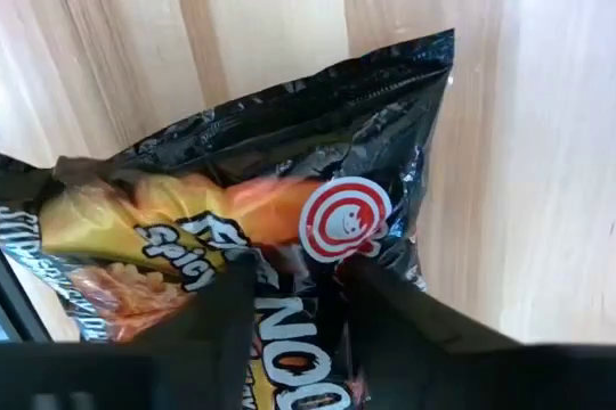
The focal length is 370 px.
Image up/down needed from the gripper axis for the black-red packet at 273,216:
Up
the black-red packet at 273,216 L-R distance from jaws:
9 millimetres to the left
